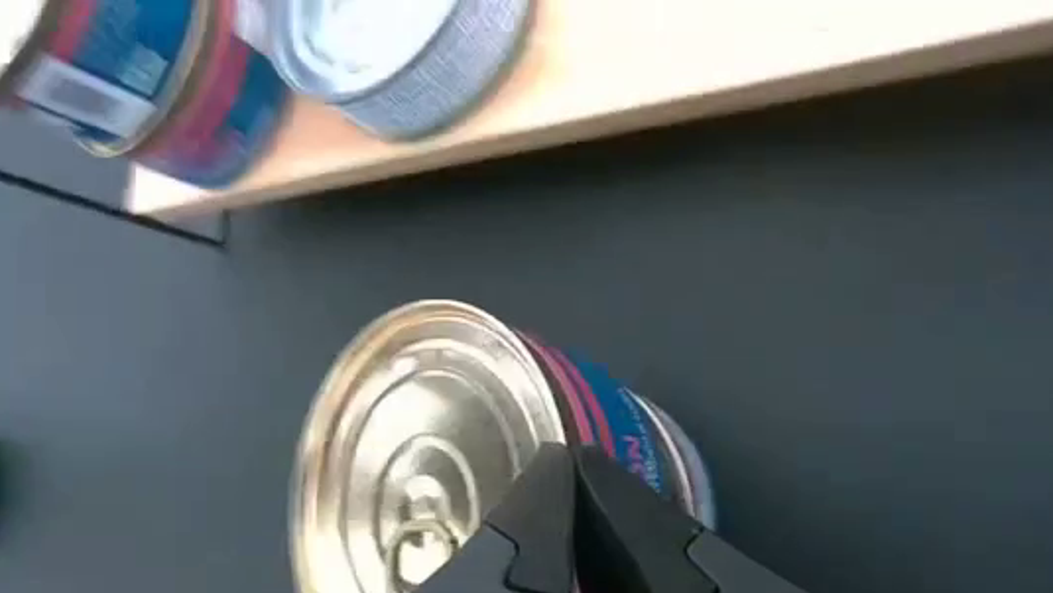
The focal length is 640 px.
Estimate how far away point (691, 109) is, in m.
0.173
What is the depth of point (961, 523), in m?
0.159
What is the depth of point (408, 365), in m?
0.144
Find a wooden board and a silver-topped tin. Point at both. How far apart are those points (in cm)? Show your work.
Wooden board: pixel (634, 65), depth ≈ 17.8 cm
Silver-topped tin: pixel (402, 60), depth ≈ 17.9 cm
Difference in the image plane ≈ 6.5 cm
Depth difference = 17.9 − 17.8 = 0.1 cm
Total distance = √(difference in the image plane² + depth difference²) = √(6.5² + 0.1²) = 6.5 cm
